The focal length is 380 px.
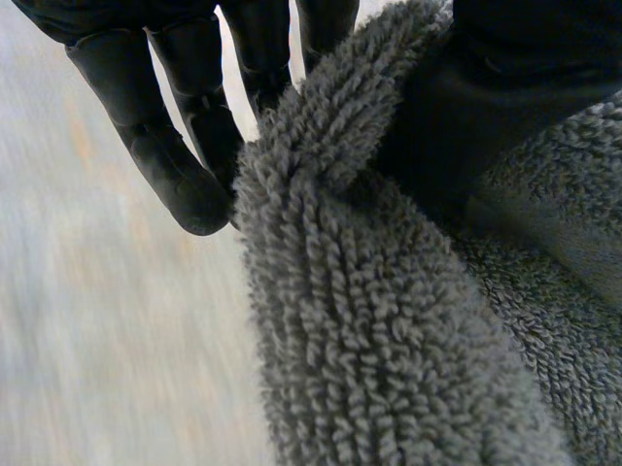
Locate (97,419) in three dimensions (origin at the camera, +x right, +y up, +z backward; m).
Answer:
(-0.287, -0.246, -0.506)

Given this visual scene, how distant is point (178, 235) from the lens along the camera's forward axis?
0.55 meters

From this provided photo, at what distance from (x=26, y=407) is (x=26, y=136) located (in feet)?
1.19

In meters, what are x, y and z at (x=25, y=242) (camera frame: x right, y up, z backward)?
(-0.384, -0.008, -0.507)

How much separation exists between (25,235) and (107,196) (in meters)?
0.11

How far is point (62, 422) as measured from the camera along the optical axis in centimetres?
49.6

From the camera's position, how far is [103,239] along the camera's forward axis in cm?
52.9

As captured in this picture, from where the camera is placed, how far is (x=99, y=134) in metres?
0.54

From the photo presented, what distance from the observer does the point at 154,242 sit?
543 millimetres

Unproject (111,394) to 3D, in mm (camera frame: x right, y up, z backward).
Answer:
(-272, -215, -512)

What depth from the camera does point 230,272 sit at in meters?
0.56

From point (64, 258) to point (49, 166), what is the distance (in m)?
0.13

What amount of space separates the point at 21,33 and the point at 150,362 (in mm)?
496

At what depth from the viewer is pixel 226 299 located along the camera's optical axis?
0.56m

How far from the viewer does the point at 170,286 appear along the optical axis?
21.35 inches

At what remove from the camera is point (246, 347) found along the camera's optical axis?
557 mm

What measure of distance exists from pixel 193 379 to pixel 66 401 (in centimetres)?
16.3

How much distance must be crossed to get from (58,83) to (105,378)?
0.42 m
